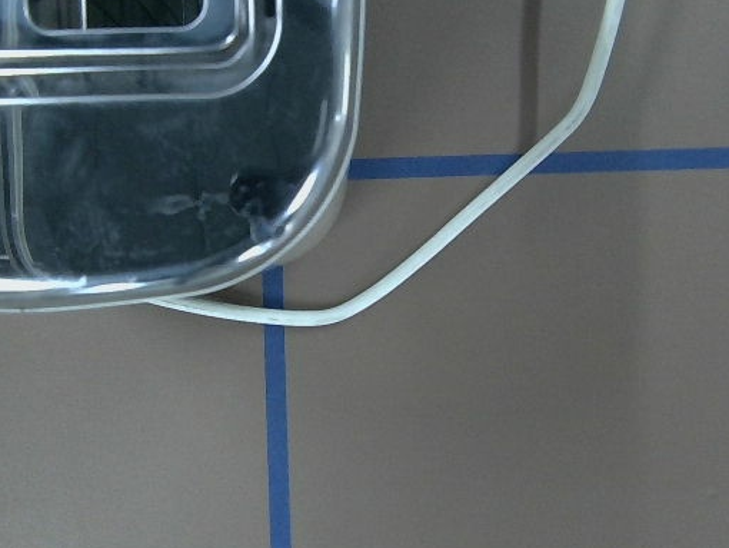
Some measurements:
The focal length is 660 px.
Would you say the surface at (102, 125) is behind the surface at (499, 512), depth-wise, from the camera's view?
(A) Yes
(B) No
B
